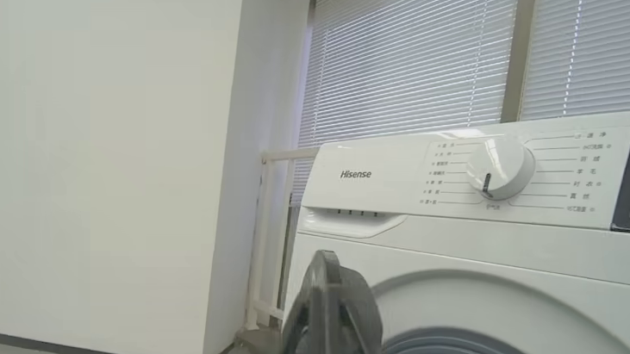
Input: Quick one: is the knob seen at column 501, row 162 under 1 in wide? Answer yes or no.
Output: No
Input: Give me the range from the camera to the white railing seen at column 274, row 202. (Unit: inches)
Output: ~71.6 in
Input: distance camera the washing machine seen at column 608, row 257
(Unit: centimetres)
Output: ~27.5 cm
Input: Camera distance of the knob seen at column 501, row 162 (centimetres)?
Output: ~33.4 cm
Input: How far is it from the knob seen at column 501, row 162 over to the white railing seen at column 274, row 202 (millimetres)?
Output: ~1514 mm
